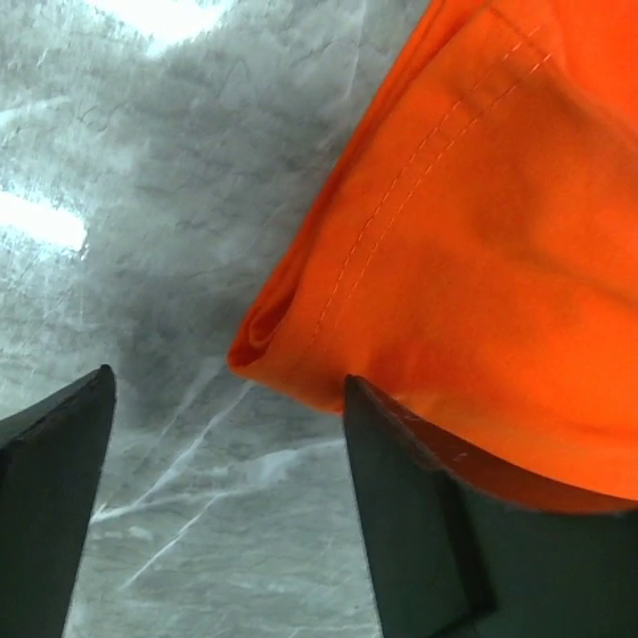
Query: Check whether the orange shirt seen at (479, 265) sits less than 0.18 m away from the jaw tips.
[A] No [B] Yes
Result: [B] Yes
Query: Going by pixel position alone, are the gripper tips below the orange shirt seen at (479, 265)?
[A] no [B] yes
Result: [B] yes
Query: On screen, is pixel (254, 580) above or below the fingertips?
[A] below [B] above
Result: [A] below
